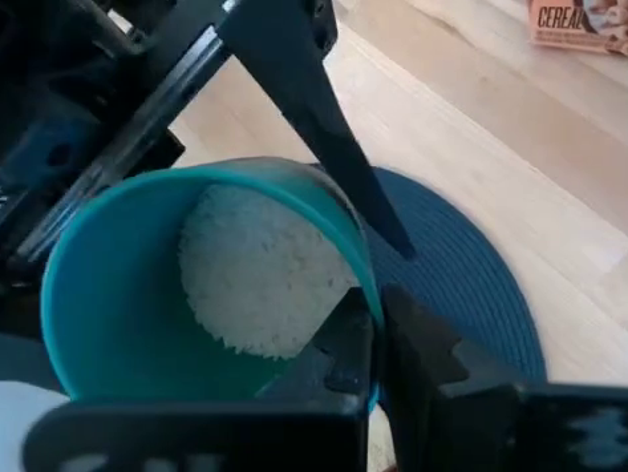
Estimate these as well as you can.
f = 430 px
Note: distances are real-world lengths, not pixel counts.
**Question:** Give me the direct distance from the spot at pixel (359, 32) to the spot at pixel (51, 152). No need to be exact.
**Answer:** 14 inches

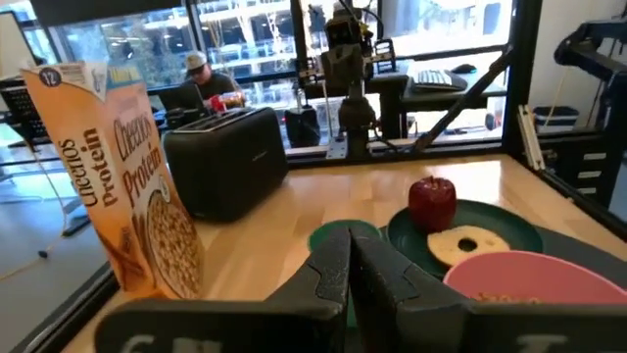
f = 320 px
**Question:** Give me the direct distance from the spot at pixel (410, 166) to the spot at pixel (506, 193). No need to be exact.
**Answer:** 9 inches

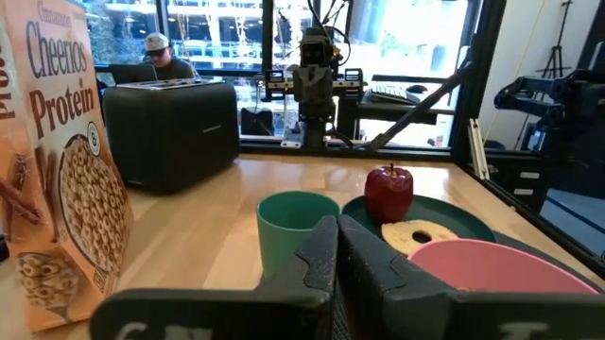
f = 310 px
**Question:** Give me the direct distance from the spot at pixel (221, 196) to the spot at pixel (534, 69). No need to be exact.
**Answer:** 151 inches

